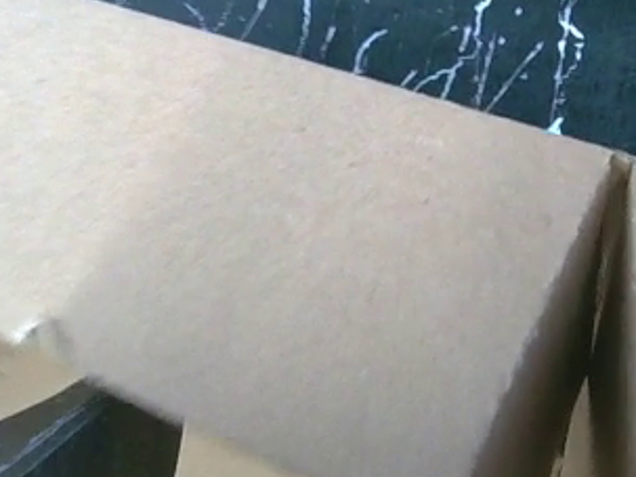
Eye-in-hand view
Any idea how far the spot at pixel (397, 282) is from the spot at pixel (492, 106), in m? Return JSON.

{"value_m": 0.185}

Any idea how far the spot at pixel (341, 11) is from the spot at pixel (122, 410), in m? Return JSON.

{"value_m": 0.223}

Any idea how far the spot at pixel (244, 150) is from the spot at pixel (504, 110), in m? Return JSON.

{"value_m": 0.172}

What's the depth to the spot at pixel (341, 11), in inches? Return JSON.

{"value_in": 12.1}

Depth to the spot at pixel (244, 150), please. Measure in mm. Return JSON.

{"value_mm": 125}

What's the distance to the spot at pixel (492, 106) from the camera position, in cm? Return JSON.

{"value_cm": 27.9}

